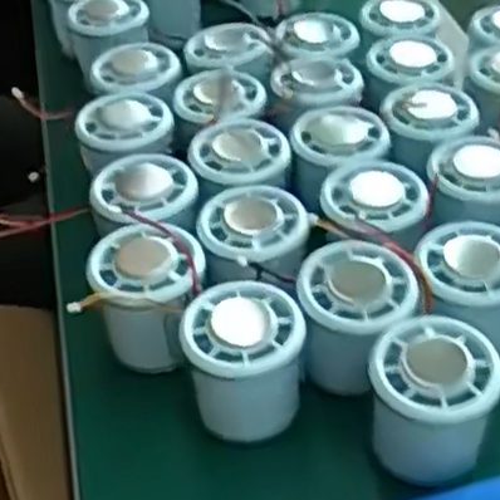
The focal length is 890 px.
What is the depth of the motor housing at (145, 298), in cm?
45.8
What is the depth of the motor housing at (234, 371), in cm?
42.5
